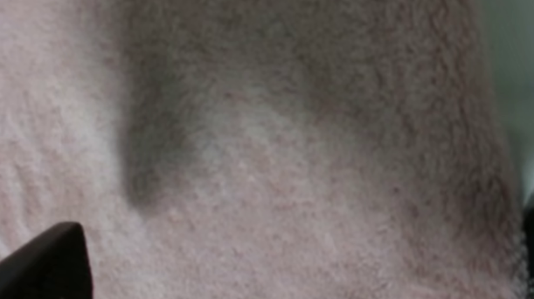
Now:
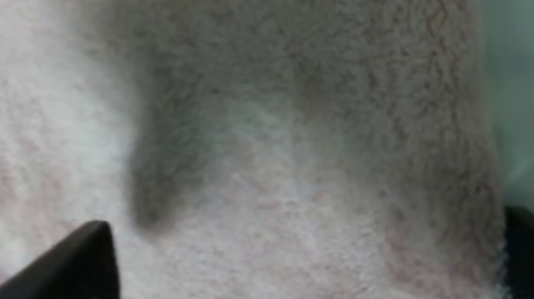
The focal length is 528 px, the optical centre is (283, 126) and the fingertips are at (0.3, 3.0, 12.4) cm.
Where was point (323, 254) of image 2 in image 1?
[341, 253]
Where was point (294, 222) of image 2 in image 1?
[311, 222]
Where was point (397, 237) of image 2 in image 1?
[413, 233]
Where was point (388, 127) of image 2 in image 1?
[398, 125]
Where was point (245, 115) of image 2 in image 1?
[258, 118]
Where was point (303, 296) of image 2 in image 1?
[324, 296]
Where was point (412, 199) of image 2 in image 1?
[426, 194]
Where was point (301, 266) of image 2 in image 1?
[321, 265]
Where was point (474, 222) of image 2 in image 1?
[488, 216]
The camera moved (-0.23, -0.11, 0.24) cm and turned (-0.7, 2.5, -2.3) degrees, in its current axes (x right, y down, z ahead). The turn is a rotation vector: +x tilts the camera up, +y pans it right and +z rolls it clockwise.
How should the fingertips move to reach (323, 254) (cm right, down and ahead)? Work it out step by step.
Match in image 1: (341, 253)
Lens distortion: small
Corrected for the turn = (341, 253) rotated by (0.7, -2.5, 2.3) degrees = (313, 247)
Shift in x = 313 − 323 = -10 px
Pixels from centre = 313 − 283 = 30 px
Depth = (focal length × move right − pixels from centre × move ahead) / shift = (528 × (-0.23) − 30 × 0.24) / (-10) = (-121.44 − 7.2) / (-10) = -128.64 / (-10) = 12.9 cm
Right of the camera = (x − centre x) × depth / focal length = (323 − 283) × 12.9 / 528 = 1.0 cm
Down from the camera = (y − centre y) × depth / focal length = (254 − 126) × 12.9 / 528 = 3.1 cm
From the fingertips = (right, down, depth) − fingertips = (1.0, 3.1, 12.9) − (0.3, 3.0, 12.4) = (0.7, 0.1, 0.5) cm
Between the fingers? yes
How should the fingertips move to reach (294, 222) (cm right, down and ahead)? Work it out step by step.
Match in image 1: (311, 222)
Lens distortion: small
Corrected for the turn = (311, 222) rotated by (0.7, -2.5, 2.3) degrees = (284, 216)
Shift in x = 284 − 294 = -10 px
Pixels from centre = 284 − 283 = 1 px
Depth = (focal length × move right − pixels from centre × move ahead) / shift = (528 × (-0.23) − 1 × 0.24) / (-10) = (-121.44 − 0.24) / (-10) = -121.68 / (-10) = 12.2 cm
Right of the camera = (x − centre x) × depth / focal length = (294 − 283) × 12.2 / 528 = 0.3 cm
Down from the camera = (y − centre y) × depth / focal length = (222 − 126) × 12.2 / 528 = 2.2 cm
From the fingertips = (right, down, depth) − fingertips = (0.3, 2.2, 12.2) − (0.3, 3.0, 12.4) = (0.0, -0.8, -0.2) cm
Between the fingers? yes
